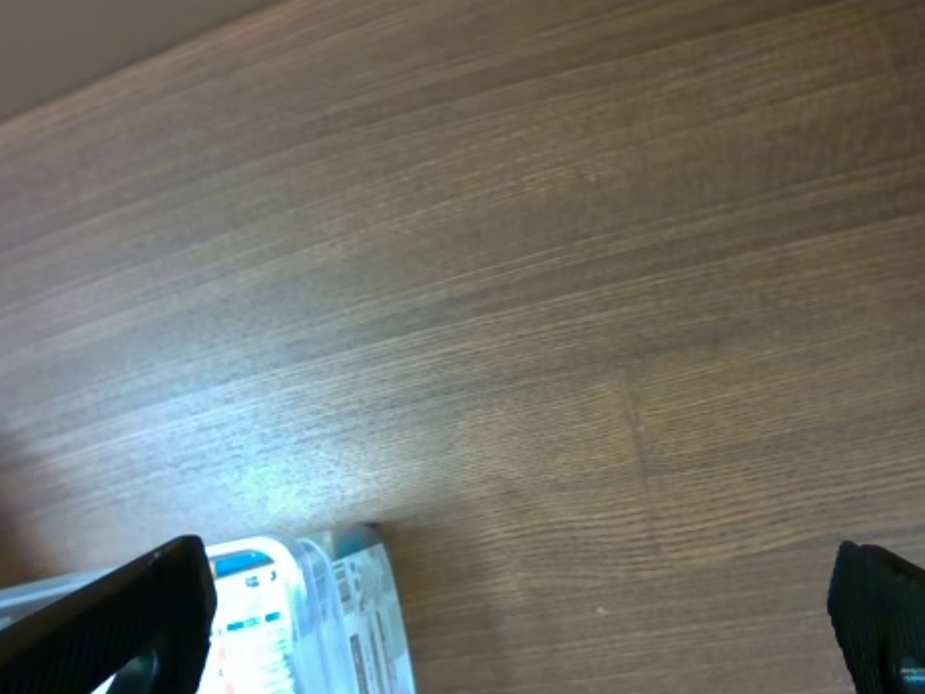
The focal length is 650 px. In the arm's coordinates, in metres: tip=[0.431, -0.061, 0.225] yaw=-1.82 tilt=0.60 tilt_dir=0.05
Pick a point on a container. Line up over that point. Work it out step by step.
Container: at (308, 623)
Going straight down, the gripper lands at: (632, 472)
Gap right in the image ≈ -0.132 m
Gap up in the image ≈ -0.061 m
Image right, in the arm's axes = (cos(yaw), sin(yaw)) = (cos(-1.82), sin(-1.82)) = (-0.247, -0.969)
Image up, in the arm's axes = (-sin(yaw), cos(yaw)) = (0.969, -0.247)
Move = gap right × image right + gap up × image up = -0.132 × (-0.247, -0.969) + (-0.061) × (0.969, -0.247) = (-0.027, 0.143) m
Target = tip + move = (0.431, -0.061) + (-0.027, 0.143) = (0.404, 0.082) m
Length of the move = √((-0.027)² + 0.143²) = 0.146 m
Already lined up (within 0.02 m)? 0.146 ≥ 0.02, so no
